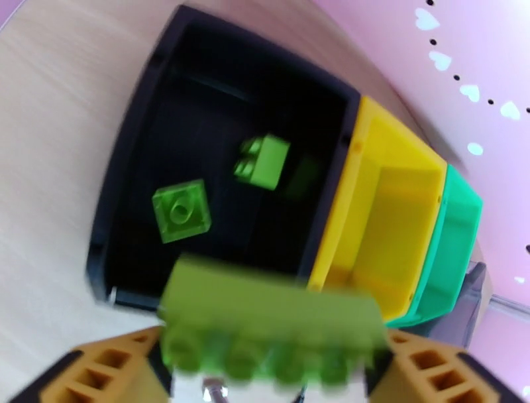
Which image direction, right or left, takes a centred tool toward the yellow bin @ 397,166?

right

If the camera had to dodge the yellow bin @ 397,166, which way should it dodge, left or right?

left

